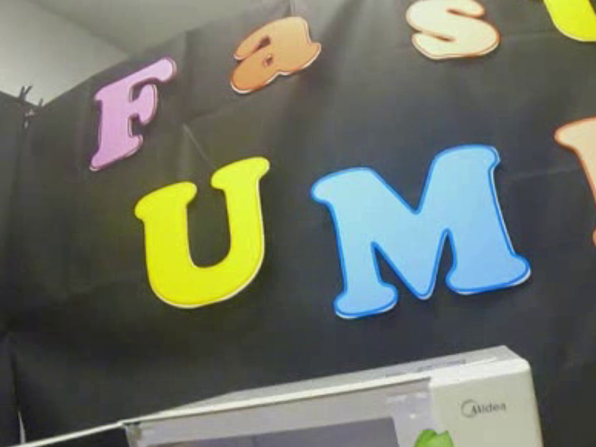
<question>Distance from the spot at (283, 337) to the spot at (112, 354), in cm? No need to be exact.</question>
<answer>The estimated distance from the spot at (283, 337) to the spot at (112, 354) is 42cm.</answer>
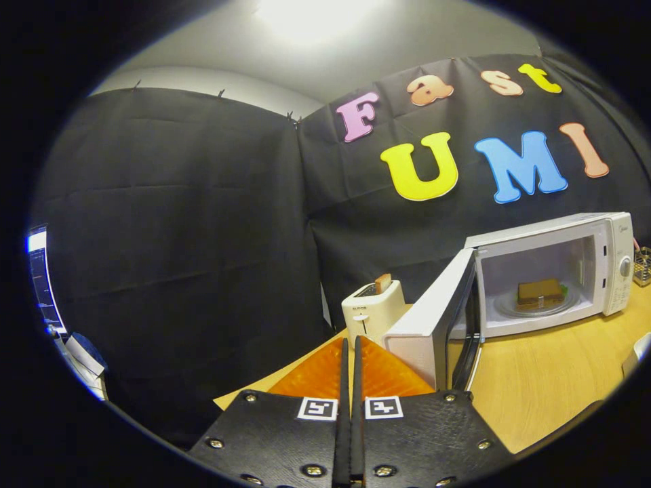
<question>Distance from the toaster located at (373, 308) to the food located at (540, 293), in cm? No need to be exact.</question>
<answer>The estimated distance from the toaster located at (373, 308) to the food located at (540, 293) is 41cm.</answer>
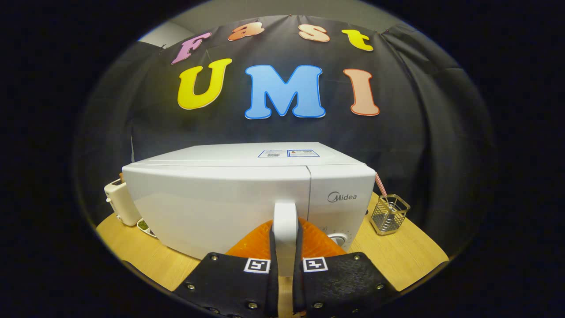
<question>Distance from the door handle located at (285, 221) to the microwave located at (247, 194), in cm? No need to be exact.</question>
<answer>The estimated distance from the door handle located at (285, 221) to the microwave located at (247, 194) is 4cm.</answer>
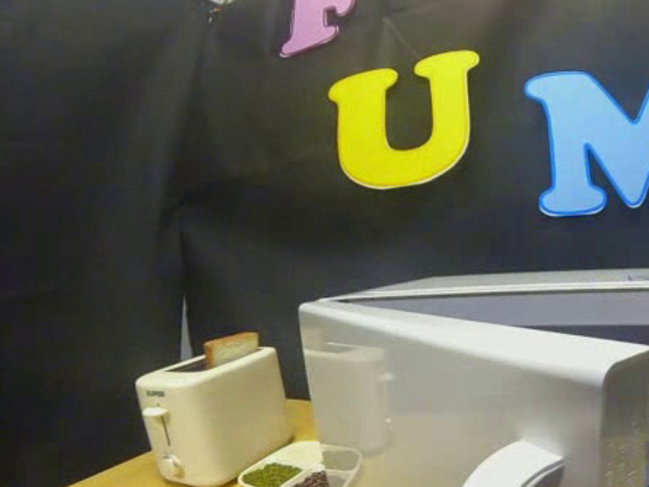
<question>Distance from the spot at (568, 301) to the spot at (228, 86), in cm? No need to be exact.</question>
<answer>The estimated distance from the spot at (568, 301) to the spot at (228, 86) is 119cm.</answer>
